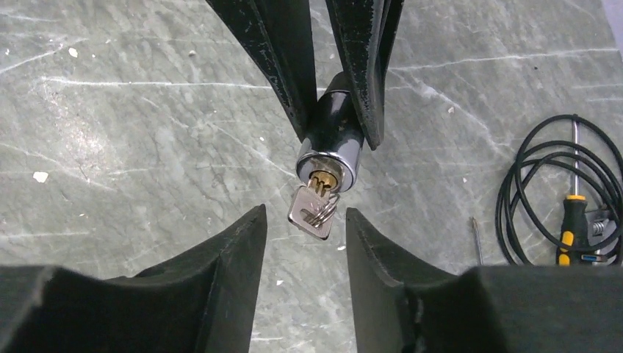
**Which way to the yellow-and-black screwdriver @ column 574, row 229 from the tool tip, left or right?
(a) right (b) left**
a

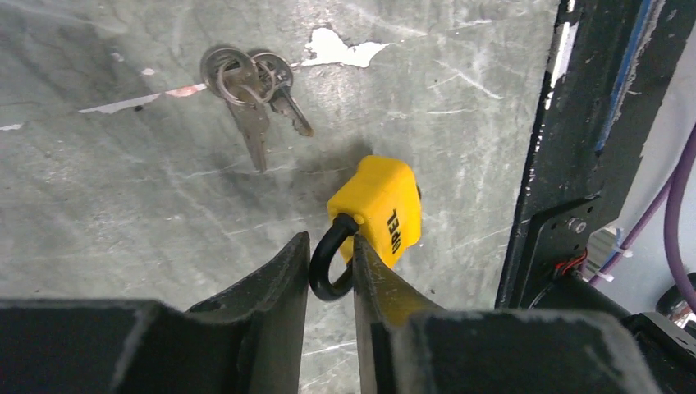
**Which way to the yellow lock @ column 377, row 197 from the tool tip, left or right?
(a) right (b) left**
a

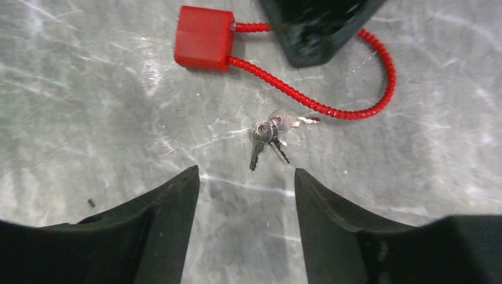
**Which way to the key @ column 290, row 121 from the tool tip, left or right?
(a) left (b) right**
b

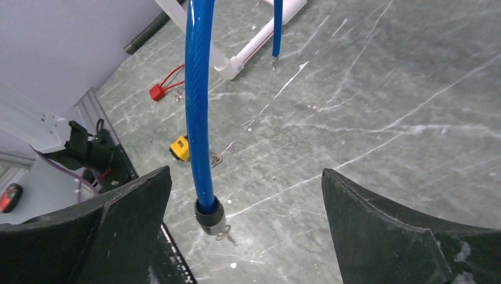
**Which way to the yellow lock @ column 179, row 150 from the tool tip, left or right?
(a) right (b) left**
b

